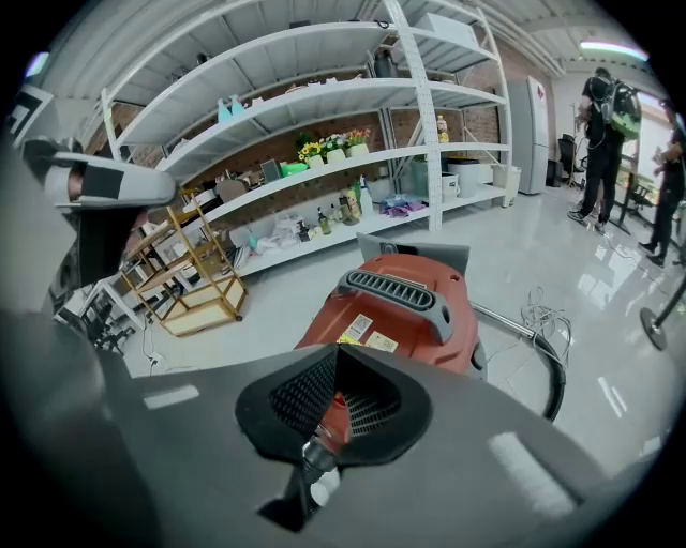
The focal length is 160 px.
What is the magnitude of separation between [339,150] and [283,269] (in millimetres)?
922

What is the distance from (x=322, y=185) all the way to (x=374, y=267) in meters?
1.352

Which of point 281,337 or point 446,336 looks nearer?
point 446,336

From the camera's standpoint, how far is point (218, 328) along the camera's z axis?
0.854 m

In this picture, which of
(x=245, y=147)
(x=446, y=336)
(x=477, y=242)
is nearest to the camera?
(x=446, y=336)

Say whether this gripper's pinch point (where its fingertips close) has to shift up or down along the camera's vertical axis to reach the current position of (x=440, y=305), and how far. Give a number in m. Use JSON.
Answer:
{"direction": "up", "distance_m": 0.021}

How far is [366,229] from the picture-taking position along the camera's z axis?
3.280 feet

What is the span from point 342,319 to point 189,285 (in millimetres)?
2030

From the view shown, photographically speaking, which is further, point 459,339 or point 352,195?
point 352,195

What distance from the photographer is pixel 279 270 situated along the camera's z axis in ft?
3.908

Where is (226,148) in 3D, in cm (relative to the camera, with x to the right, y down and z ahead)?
(-83.9, -91.3, 88.3)

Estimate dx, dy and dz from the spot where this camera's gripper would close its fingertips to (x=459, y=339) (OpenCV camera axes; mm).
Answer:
(130, 19, 30)

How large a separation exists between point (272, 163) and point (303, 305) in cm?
77.7

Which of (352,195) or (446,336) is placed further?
(352,195)

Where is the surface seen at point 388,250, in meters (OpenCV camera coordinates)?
(0.093, -0.037, 0.299)

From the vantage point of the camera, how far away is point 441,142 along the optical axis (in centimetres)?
83.2

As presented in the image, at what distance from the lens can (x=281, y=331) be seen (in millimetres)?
745

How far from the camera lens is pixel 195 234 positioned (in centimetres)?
120.2

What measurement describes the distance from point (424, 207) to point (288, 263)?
1084mm

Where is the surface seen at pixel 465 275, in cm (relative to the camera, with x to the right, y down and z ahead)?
(63.7, 2.6, 69.5)

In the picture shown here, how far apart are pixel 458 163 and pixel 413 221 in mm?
587

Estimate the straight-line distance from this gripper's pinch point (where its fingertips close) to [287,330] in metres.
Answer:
0.720

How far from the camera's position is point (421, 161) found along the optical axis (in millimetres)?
1039

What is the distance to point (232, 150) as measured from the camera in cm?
99.1

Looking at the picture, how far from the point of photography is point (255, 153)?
109.9 cm

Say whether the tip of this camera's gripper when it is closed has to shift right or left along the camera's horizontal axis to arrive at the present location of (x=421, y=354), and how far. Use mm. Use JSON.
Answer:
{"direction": "right", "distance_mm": 89}

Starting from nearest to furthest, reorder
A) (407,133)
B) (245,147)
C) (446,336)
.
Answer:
1. (446,336)
2. (245,147)
3. (407,133)
